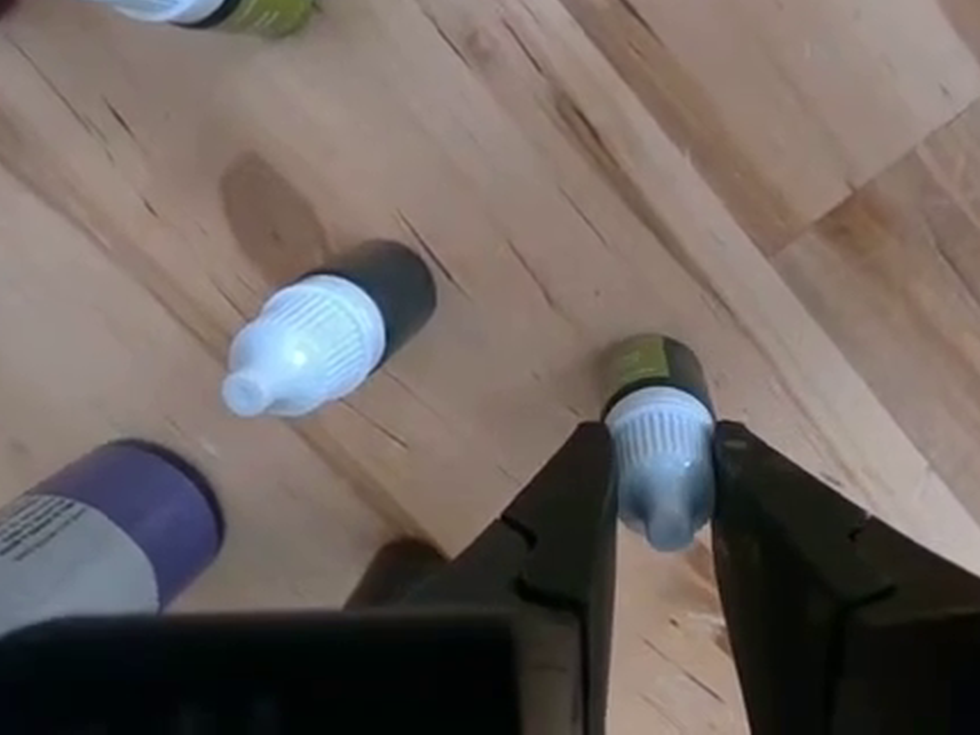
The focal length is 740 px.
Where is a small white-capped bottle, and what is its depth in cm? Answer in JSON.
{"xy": [333, 326], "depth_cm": 10.4}
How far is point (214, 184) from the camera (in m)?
0.134
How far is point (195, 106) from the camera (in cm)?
13.0
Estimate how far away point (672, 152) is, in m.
0.125
